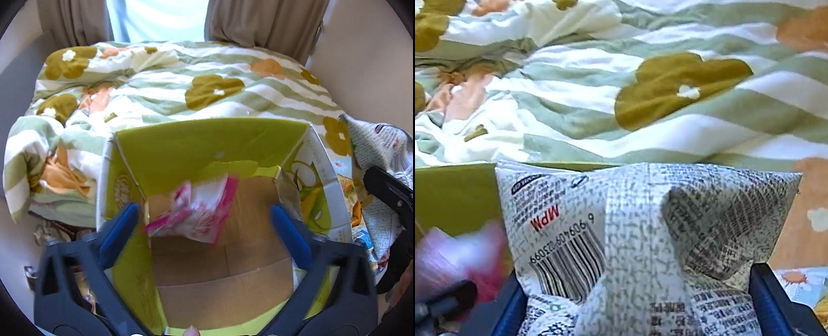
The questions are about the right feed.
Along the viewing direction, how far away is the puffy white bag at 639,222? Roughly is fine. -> I'd estimate 0.08 meters.
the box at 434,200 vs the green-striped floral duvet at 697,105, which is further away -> The green-striped floral duvet, by depth.
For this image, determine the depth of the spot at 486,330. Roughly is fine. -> It's 0.08 meters away.
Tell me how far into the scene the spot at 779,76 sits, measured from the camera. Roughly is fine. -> 0.63 meters, roughly.
